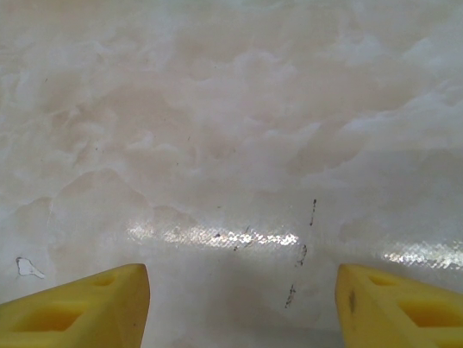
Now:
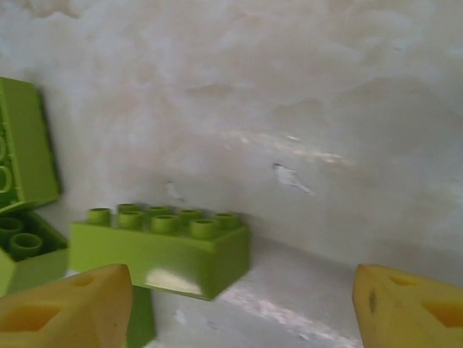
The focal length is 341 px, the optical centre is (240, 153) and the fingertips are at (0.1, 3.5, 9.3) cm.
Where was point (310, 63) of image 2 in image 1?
[41, 168]
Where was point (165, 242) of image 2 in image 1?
out of view
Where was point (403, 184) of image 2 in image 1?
[109, 254]
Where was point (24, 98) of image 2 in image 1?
out of view
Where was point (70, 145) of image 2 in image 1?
out of view
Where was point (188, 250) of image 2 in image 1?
out of view
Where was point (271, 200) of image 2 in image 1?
[15, 292]
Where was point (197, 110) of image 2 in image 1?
out of view
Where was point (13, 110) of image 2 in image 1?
out of view
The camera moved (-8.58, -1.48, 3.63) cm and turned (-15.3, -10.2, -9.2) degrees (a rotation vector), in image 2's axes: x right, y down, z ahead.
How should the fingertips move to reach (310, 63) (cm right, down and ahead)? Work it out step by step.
Match in image 1: (41, 168)
Lens distortion: small
Without the rotation = (41, 168) rotated by (15.3, 10.2, 9.2) degrees = (117, 52)
Parallax in x = 117 - 310 = -193 px
Pixels from centre = 117 - 240 = -123 px
Depth = (focal length * move right - pixels from centre * move ahead) / parallax = (341 * (-8.58) - (-123) * 3.63) / (-193) = (-2925.78 - (-446.49)) / (-193) = -2479.29 / (-193) = 12.8 cm
Right of the camera = (x - centre x) * depth / focal length = (310 - 240) * 12.8 / 341 = 2.6 cm
Down from the camera = (y - centre y) * depth / focal length = (63 - 153) * 12.8 / 341 = -3.4 cm
Offset = (right, down, depth) - fingertips = (2.6, -3.4, 12.8) - (0.1, 3.5, 9.3) = (2.5, -6.9, 3.5) cm
Would the fingertips close on that exact spot? no
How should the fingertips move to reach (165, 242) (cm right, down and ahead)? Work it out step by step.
Match in image 1: out of view, so can't triangulate
Depth by eye ~ 11.3 cm
Right of the camera = (x - centre x) * depth / focal length = (165 - 240) * 11.3 / 341 = -2.5 cm
Down from the camera = (y - centre y) * depth / focal length = (242 - 153) * 11.3 / 341 = 2.9 cm
Offset = (right, down, depth) - fingertips = (-2.5, 2.9, 11.3) - (0.1, 3.5, 9.3) = (-2.6, -0.6, 2.0) cm
Would the fingertips close on that exact spot? no
